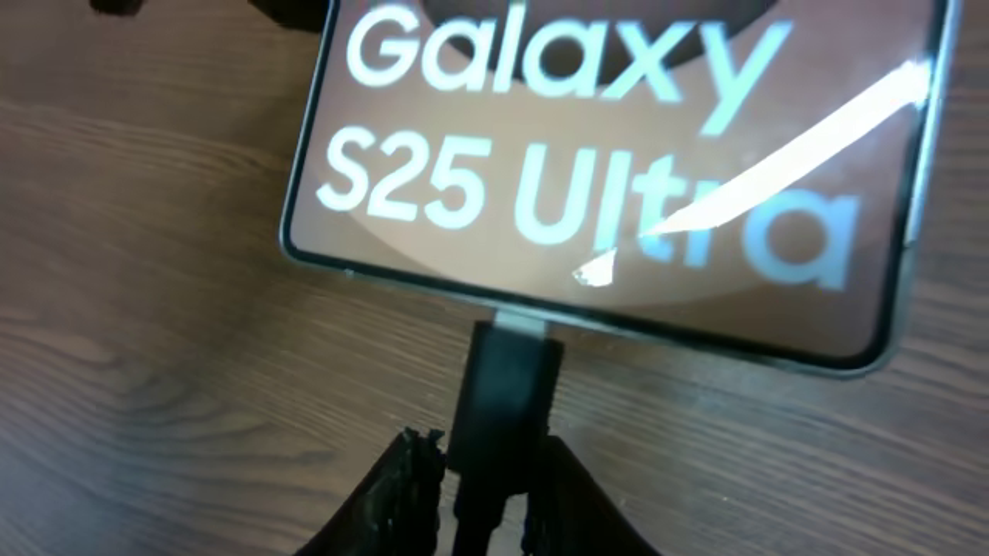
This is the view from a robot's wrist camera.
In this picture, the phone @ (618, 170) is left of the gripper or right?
right
